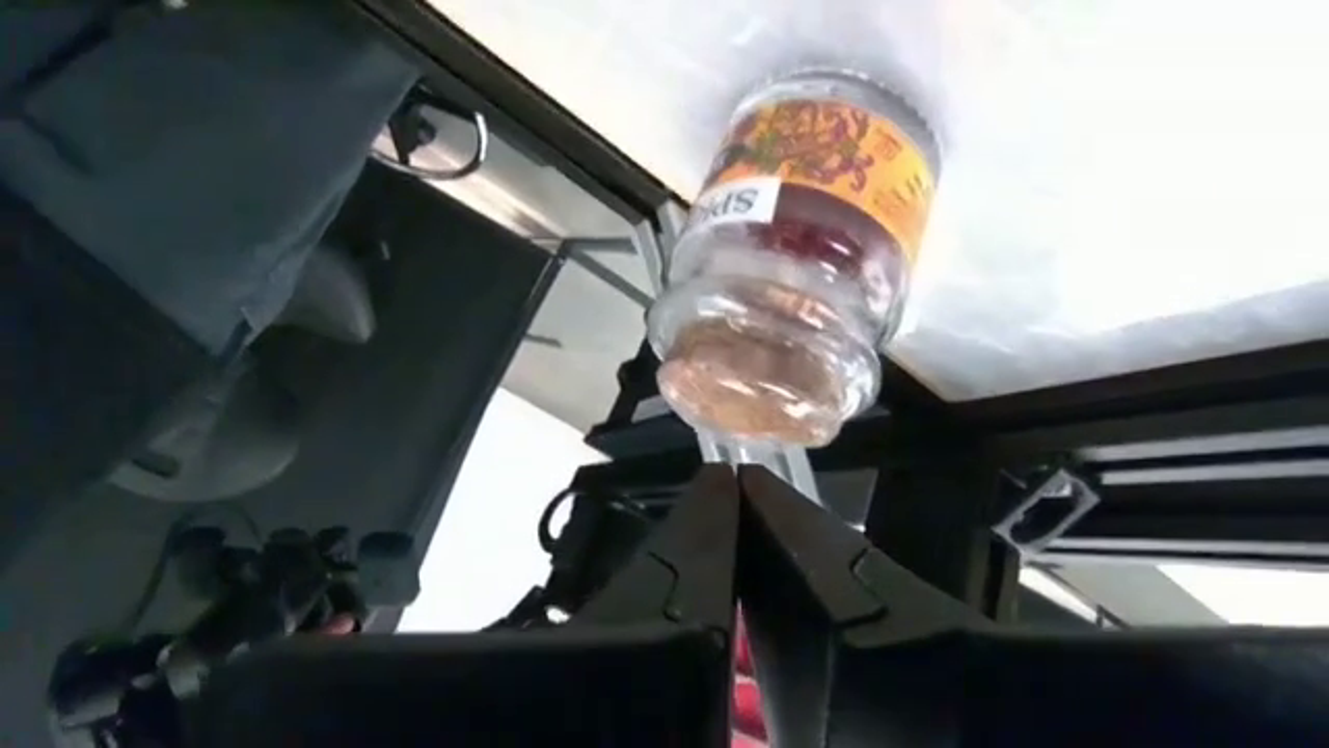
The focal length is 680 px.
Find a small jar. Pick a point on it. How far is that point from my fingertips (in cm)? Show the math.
Where the fingertips would meet: pixel (745, 489), depth ≈ 10.9 cm
Small jar: pixel (773, 318), depth ≈ 10.0 cm
Forward = object depth - fingertip depth = 10.0 - 10.9 = -0.9 cm
Right of the fingertips ≈ 0.3 cm
Down from the fingertips ≈ -2.7 cm
Distance = √(forward² + right² + down²) = √((-0.9)² + 0.3² + (-2.7)²) = 2.9 cm
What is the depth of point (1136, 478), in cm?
17.2
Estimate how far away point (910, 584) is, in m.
0.066
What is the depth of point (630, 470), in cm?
37.9
